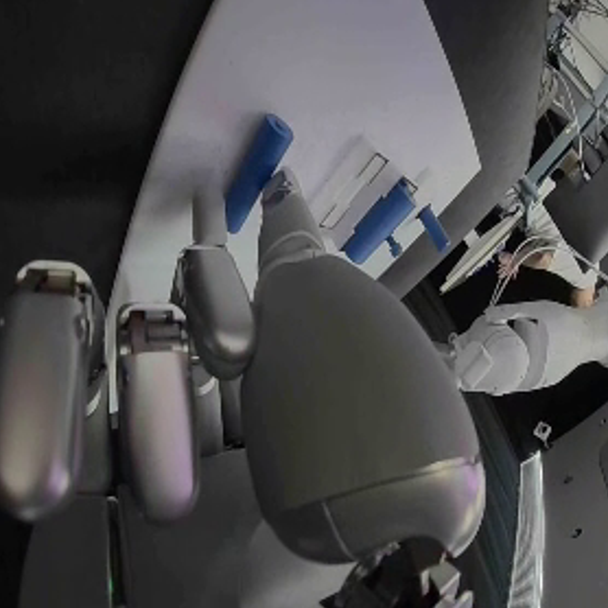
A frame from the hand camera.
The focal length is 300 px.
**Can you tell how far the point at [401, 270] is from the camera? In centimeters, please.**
It's roughly 51.1cm from the lens.

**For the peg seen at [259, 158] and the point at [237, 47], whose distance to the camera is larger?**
The peg seen at [259, 158] is more distant.

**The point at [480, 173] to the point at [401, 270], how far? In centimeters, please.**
Just about 19.0cm.

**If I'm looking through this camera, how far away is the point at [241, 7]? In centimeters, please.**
7.5cm or so.

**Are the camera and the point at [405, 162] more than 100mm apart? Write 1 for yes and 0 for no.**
1

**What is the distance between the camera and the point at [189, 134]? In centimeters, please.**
10.1cm.

